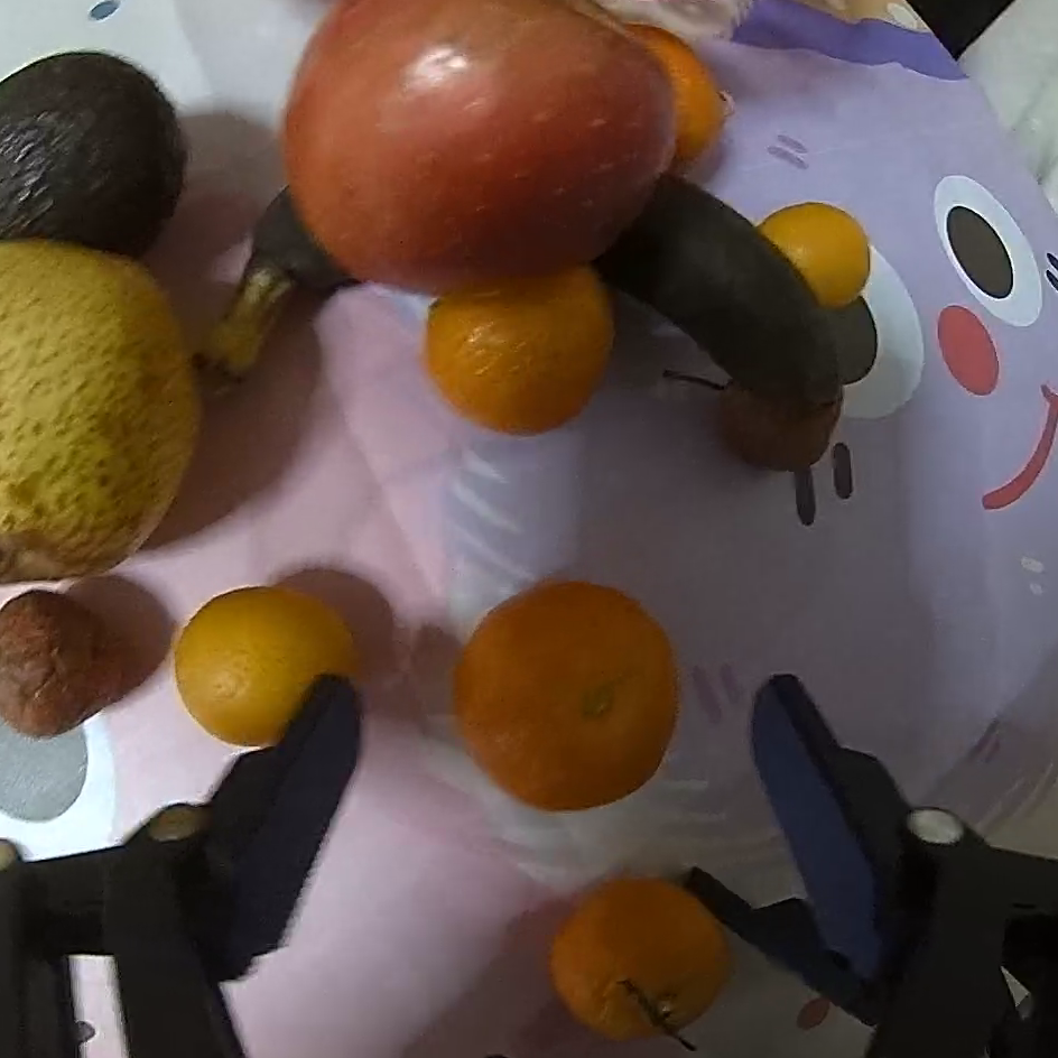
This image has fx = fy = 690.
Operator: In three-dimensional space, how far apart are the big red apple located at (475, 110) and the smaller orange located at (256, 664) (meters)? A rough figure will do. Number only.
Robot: 0.10
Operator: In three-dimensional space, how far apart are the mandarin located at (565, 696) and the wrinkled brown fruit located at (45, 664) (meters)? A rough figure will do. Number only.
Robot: 0.10
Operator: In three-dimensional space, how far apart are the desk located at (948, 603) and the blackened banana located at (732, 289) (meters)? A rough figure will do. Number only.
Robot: 0.13
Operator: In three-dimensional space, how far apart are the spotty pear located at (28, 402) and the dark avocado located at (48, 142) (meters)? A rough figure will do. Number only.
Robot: 0.06
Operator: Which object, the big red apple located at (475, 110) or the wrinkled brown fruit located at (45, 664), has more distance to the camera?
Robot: wrinkled brown fruit
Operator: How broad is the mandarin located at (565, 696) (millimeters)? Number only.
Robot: 43
